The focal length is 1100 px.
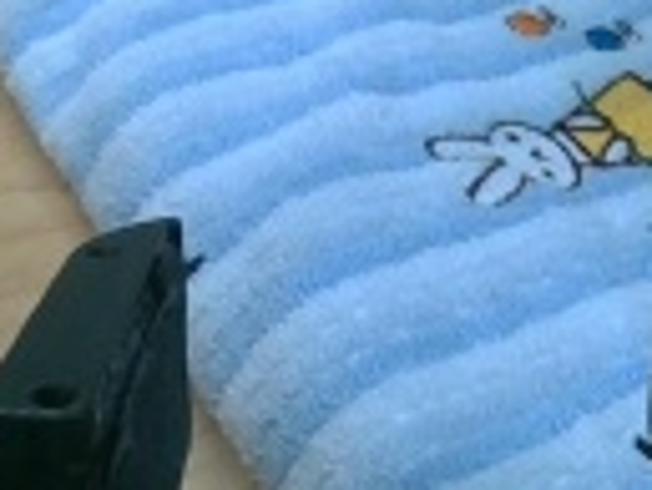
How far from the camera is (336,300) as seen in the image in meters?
0.17

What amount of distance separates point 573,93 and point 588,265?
0.05 meters

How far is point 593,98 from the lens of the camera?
8.60 inches

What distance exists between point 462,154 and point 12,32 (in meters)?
0.10

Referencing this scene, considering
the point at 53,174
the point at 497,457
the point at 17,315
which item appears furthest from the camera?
the point at 53,174

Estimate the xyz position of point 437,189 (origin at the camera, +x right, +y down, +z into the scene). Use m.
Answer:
(0.019, -0.010, 0.193)

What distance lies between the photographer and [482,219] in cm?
19.0

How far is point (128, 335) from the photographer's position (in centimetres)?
8.4

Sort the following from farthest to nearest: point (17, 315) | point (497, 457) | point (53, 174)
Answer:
1. point (53, 174)
2. point (17, 315)
3. point (497, 457)

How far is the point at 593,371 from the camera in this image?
17.1cm

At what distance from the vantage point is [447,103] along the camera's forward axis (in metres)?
0.21

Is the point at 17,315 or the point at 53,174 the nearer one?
the point at 17,315

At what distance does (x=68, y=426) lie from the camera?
0.231ft

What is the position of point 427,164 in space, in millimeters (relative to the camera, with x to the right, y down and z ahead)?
(18, -14, 196)

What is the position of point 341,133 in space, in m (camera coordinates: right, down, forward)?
(0.003, -0.020, 0.197)

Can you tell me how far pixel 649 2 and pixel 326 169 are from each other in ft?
0.30

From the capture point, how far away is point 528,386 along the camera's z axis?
0.547ft

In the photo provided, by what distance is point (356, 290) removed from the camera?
6.82 inches

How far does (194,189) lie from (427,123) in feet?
0.15

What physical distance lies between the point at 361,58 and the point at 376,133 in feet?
0.07

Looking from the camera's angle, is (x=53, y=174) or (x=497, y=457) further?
(x=53, y=174)

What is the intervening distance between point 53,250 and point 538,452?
96mm
